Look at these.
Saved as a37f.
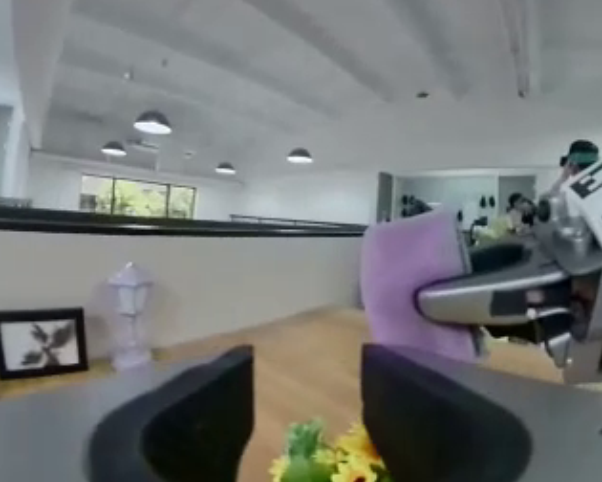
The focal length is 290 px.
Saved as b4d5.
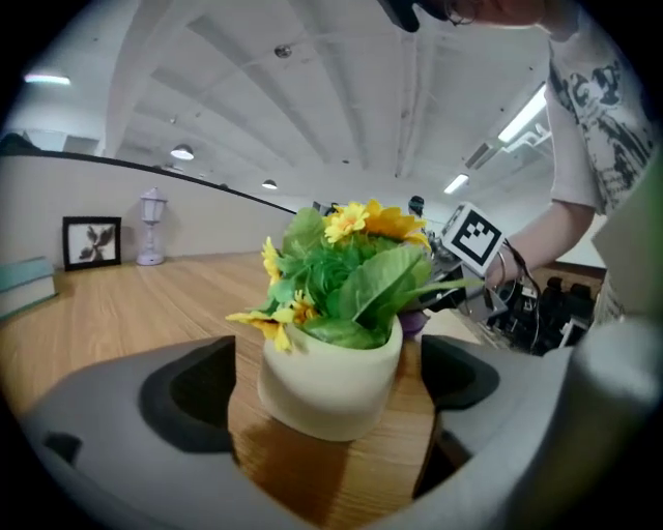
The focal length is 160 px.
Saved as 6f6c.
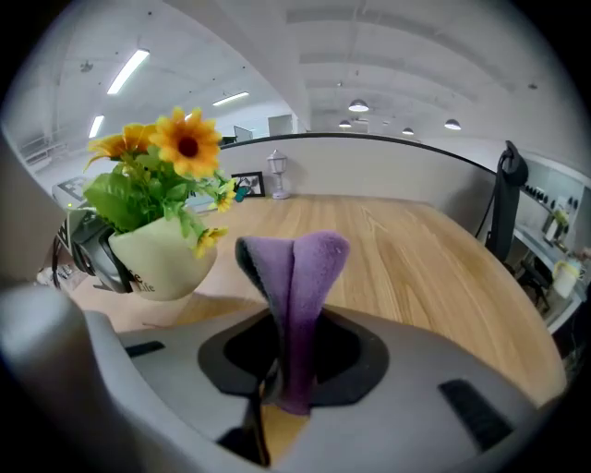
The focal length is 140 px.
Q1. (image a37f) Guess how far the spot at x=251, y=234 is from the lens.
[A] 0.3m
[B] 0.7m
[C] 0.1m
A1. B

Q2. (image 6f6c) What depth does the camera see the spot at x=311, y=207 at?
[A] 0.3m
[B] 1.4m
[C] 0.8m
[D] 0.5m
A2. D

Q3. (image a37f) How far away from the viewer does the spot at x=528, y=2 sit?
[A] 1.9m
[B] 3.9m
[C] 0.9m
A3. A

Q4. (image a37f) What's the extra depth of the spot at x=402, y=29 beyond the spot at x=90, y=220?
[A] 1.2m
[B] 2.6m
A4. B

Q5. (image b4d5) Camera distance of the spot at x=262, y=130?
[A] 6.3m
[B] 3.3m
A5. B

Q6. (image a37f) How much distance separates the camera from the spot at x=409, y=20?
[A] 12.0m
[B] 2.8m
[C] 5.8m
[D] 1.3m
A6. B

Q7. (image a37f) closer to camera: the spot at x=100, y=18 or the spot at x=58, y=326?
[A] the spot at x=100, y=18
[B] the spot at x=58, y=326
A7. B

